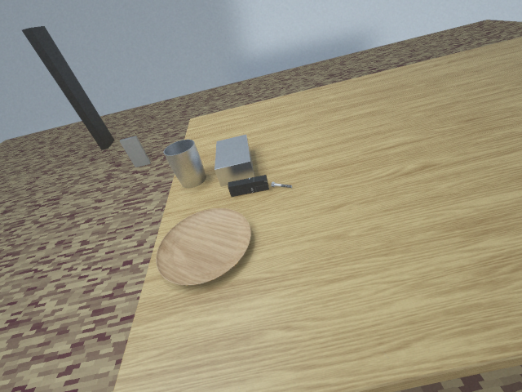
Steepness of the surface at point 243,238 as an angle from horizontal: 22°
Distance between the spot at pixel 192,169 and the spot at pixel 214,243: 194mm
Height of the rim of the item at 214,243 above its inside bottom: 12mm
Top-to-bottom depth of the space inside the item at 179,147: 83mm
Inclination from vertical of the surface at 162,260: 62°
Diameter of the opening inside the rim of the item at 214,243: 155mm
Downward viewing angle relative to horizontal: 38°
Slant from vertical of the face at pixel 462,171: 90°
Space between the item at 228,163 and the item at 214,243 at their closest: 86mm
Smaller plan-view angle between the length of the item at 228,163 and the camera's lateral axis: 84°
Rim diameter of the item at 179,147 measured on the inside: 64mm
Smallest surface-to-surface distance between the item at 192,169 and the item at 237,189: 87mm
